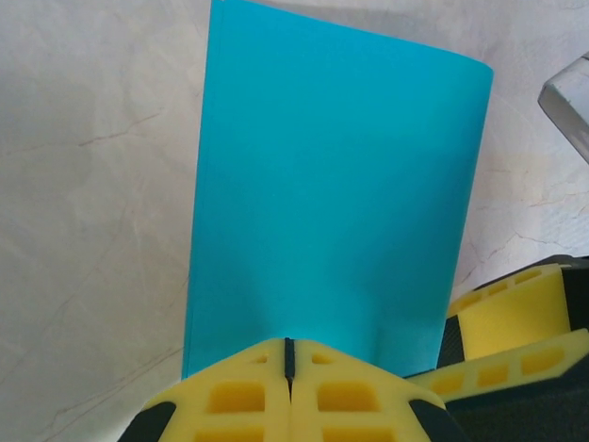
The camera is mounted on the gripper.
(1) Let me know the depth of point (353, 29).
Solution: ~0.100 m
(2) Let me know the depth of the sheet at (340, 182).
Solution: ~0.106 m
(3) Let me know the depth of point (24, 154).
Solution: ~0.066 m
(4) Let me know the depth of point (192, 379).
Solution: ~0.070 m
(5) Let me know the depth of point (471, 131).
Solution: ~0.122 m
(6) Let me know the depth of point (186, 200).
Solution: ~0.086 m
